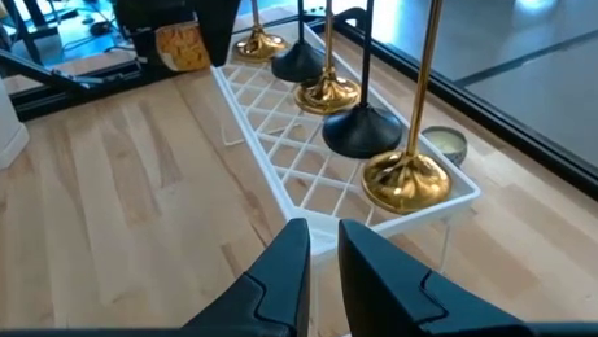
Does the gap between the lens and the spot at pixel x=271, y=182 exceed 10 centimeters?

Yes.

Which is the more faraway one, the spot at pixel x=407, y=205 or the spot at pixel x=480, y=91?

The spot at pixel x=480, y=91.

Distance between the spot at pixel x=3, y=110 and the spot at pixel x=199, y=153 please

Approximately 28.5 centimeters.

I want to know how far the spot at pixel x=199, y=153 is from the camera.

Approximately 59.9 centimeters.

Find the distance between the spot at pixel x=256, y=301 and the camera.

Approximately 6.5 centimeters.

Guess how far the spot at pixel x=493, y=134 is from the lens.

Approximately 59.3 centimeters.

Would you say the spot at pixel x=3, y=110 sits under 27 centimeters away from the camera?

No.

